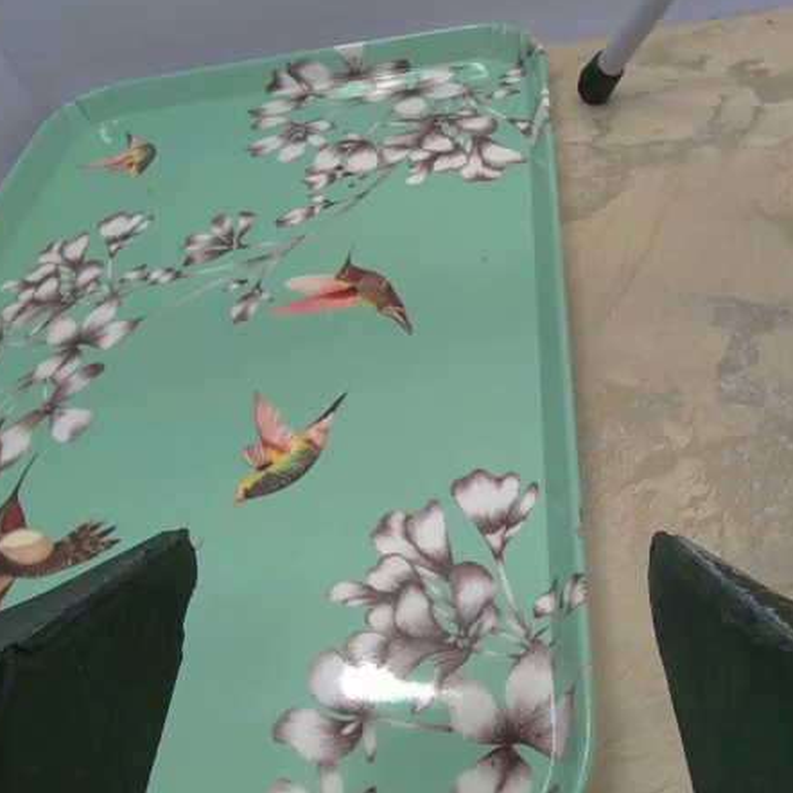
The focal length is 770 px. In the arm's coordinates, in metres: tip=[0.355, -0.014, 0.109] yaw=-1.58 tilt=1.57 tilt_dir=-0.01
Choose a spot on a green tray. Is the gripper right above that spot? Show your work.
Green tray: at (217, 261)
Where the gripper would land: (491, 727)
Error right in the picture ≈ -0.125 m
Error up in the picture ≈ 0.230 m
Picture right, in the arm's axes = (cos(yaw), sin(yaw)) = (cos(-1.58), sin(-1.58)) = (-0.009, -1.000)
Picture up, in the arm's axes = (-sin(yaw), cos(yaw)) = (1.000, -0.009)
Move = error right × picture right + error up × picture up = -0.125 × (-0.009, -1.000) + 0.230 × (1.000, -0.009) = (0.231, 0.123) m
Goal = tip + move = (0.355, -0.014) + (0.231, 0.123) = (0.586, 0.109) m
Length of the move = √(0.231² + 0.123²) = 0.262 m
Lined up (within 0.02 m)? 0.262 ≥ 0.02, so no
